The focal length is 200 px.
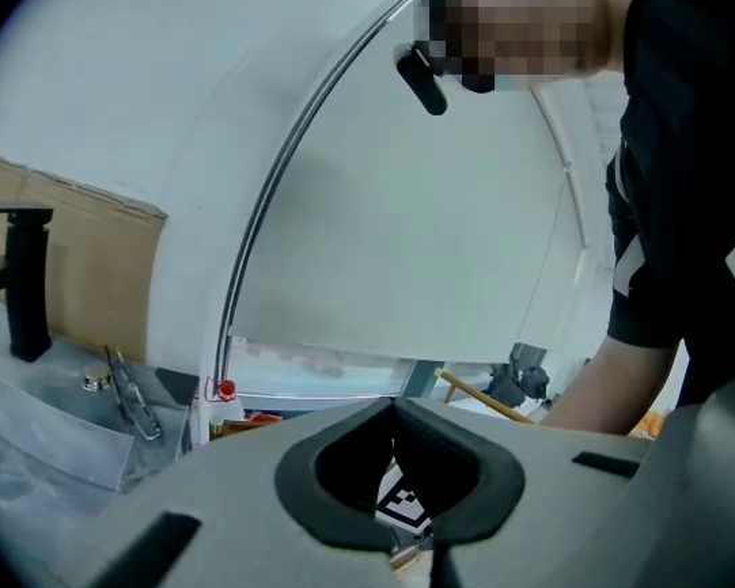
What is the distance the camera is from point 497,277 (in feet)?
3.155

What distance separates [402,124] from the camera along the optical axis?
1.732 feet

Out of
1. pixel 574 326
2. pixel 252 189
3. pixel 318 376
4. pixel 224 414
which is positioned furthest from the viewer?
pixel 574 326

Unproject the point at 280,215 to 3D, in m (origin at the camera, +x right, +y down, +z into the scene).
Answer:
(-0.210, -0.187, 0.464)

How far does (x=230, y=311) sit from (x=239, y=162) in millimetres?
344

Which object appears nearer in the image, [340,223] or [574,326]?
[340,223]

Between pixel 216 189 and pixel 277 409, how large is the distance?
0.716 meters

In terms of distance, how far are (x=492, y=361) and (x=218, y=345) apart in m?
1.456

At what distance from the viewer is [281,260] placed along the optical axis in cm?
49.2

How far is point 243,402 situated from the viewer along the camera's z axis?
63.8cm

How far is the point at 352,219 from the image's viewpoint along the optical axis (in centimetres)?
54.6

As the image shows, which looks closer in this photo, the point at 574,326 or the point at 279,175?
the point at 279,175

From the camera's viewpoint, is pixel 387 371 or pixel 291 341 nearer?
pixel 291 341

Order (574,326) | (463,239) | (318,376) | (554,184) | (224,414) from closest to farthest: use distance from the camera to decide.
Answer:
(224,414) → (463,239) → (318,376) → (554,184) → (574,326)

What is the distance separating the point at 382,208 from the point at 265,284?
1.249 ft

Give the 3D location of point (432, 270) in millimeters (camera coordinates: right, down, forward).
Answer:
(237, -86, 724)

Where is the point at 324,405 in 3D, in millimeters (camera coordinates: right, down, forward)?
(-191, 469, 803)

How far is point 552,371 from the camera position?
7.612ft

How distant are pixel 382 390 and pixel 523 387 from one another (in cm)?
183.2

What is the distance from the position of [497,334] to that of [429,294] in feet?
2.428

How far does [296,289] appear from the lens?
527 millimetres

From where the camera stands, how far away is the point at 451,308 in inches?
32.65

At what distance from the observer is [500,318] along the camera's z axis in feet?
3.570
